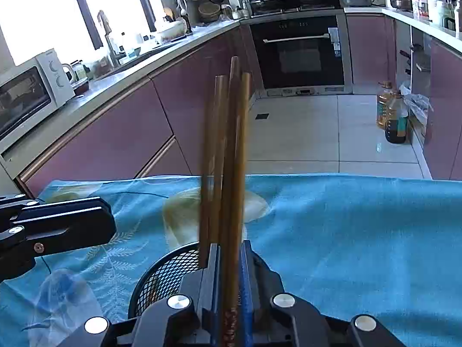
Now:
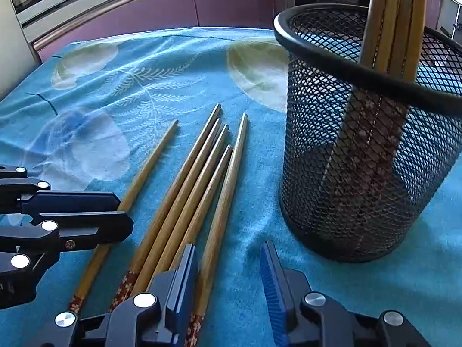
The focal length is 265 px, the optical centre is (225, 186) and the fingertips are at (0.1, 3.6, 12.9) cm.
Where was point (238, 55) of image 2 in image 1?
[171, 215]
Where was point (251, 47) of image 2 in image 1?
[180, 205]
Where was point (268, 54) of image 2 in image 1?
[194, 210]
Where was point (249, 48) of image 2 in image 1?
[179, 207]
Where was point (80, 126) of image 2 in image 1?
[69, 289]
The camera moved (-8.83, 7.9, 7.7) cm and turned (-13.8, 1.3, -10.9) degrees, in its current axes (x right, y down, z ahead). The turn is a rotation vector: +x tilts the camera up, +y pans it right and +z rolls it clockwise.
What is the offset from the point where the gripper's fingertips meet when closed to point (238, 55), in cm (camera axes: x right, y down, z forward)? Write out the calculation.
Match in image 1: (171, 215)
Lens distortion: too large to triangulate
Estimated depth ≈ 25.3 cm
Right of the camera ≈ 1.3 cm
Down from the camera ≈ -13.7 cm
Offset = (right, down, depth) - fingertips = (1.3, -13.7, 25.3) - (0.1, 3.6, 12.9) = (1.2, -17.3, 12.4) cm
Would closing now pinch that exact spot? no
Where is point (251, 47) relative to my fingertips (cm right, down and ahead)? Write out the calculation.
Match in image 1: (180, 205)
Lens distortion: too large to triangulate
Estimated depth ≈ 25.4 cm
Right of the camera ≈ 2.7 cm
Down from the camera ≈ -14.8 cm
Offset = (right, down, depth) - fingertips = (2.7, -14.8, 25.4) - (0.1, 3.6, 12.9) = (2.6, -18.4, 12.5) cm
Would closing now pinch that exact spot? no
